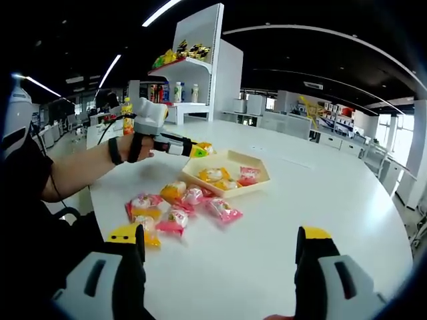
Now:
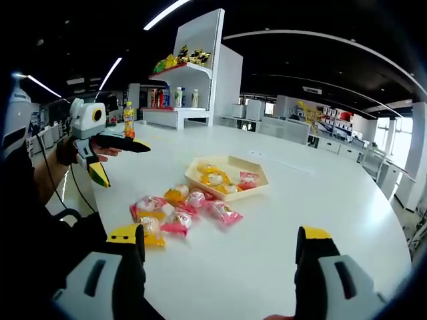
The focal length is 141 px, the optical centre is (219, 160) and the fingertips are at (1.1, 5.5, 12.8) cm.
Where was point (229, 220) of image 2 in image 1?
[228, 218]
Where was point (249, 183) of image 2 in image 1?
[250, 178]
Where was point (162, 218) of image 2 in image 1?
[157, 216]
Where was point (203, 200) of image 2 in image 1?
[201, 197]
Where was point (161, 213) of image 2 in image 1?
[156, 211]
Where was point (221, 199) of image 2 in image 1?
[219, 196]
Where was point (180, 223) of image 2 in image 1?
[176, 221]
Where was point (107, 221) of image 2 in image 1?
[103, 220]
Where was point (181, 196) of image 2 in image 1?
[178, 193]
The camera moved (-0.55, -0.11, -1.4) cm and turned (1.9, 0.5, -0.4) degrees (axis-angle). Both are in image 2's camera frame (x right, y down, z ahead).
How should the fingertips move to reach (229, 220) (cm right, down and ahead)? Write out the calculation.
In image 1: (228, 218)
Lens distortion: small
Without the rotation = (228, 218) rotated by (-1.9, -0.5, 0.4) degrees = (226, 224)
Parallax in y = 224 − 220 = 4 px, too small to triangulate
Depth by eye ≈ 22.6 cm
Right of the camera ≈ 1.6 cm
Down from the camera ≈ 10.3 cm
From the fingertips = (right, down, depth) − fingertips = (1.6, 10.3, 22.6) − (1.1, 5.5, 12.8) = (0.5, 4.8, 9.8) cm
Would the fingertips close on that exact spot? no
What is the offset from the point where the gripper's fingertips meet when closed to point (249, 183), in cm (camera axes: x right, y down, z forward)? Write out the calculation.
In image 1: (250, 178)
Lens distortion: small
Without the rotation = (250, 178) rotated by (-1.9, -0.5, 0.4) degrees = (249, 183)
Parallax in x = 249 − 249 = 0 px, too small to triangulate
Depth by eye ≈ 31.8 cm
Right of the camera ≈ 7.0 cm
Down from the camera ≈ 5.2 cm
From the fingertips = (right, down, depth) − fingertips = (7.0, 5.2, 31.8) − (1.1, 5.5, 12.8) = (5.9, -0.3, 19.0) cm
Would the fingertips close on that exact spot? no
